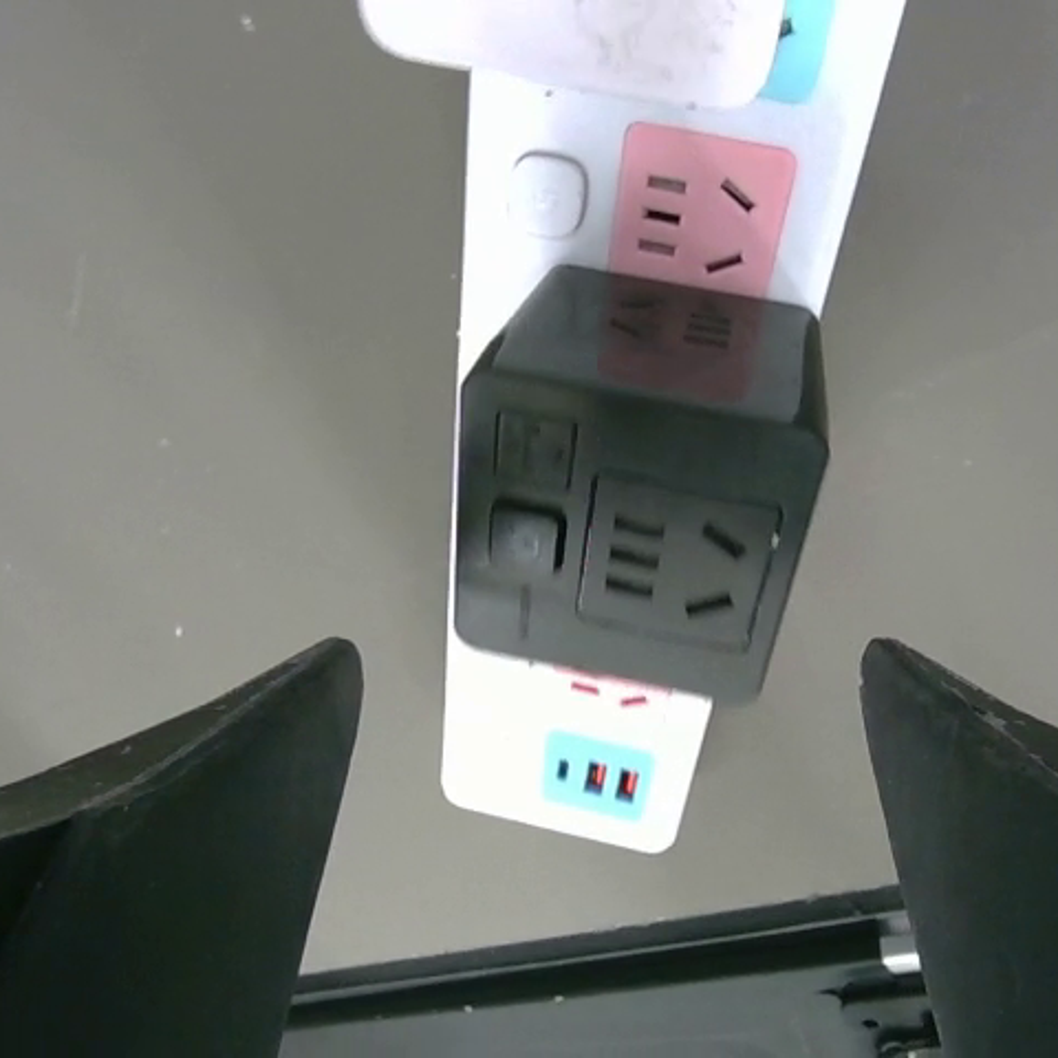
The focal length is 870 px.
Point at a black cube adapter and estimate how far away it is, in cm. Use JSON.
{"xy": [644, 419], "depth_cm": 13.5}
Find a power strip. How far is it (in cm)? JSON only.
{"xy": [580, 177], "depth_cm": 17.3}
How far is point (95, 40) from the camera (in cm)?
20.7
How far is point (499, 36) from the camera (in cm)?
11.1
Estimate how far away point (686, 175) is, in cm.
16.8
